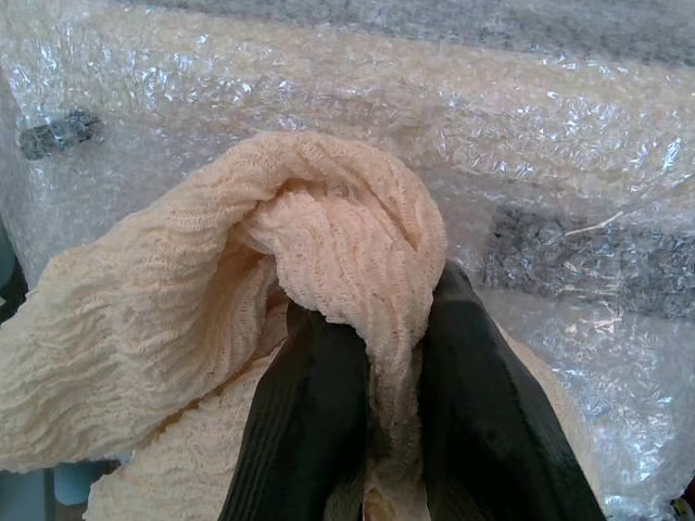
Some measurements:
point (484, 41) compared to point (373, 494), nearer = point (373, 494)
point (373, 494) to point (592, 234) straight line (m) = 0.180
point (294, 86) camera depth (m) = 0.201
